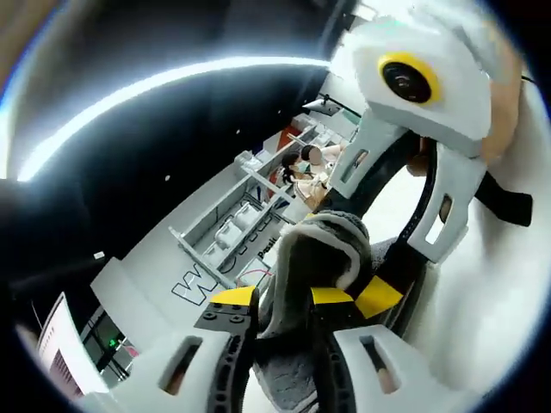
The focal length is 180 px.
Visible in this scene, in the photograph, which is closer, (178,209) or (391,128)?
(391,128)

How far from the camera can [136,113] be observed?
1.299 m

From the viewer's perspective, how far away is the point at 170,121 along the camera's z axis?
1.801m

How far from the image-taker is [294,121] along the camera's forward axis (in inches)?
180.40

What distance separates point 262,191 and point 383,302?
10.844 feet

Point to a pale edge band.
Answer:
[352, 268]

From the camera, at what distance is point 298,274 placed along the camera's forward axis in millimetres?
97

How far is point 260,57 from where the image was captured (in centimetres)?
200.0

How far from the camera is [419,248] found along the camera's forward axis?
7.0 cm

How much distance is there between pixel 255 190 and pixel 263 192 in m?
0.158

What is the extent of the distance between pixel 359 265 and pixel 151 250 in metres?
3.001

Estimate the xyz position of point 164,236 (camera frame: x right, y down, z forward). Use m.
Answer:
(-1.798, 0.477, 2.440)

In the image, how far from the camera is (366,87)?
2.89 inches

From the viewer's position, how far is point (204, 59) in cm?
155.3

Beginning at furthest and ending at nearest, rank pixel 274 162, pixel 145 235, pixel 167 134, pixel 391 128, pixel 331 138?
pixel 331 138 > pixel 274 162 > pixel 145 235 > pixel 167 134 > pixel 391 128

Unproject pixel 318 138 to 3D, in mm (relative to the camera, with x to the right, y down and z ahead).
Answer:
(967, -1634, 4096)

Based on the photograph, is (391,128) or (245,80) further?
(245,80)

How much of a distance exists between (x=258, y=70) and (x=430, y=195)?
3357mm
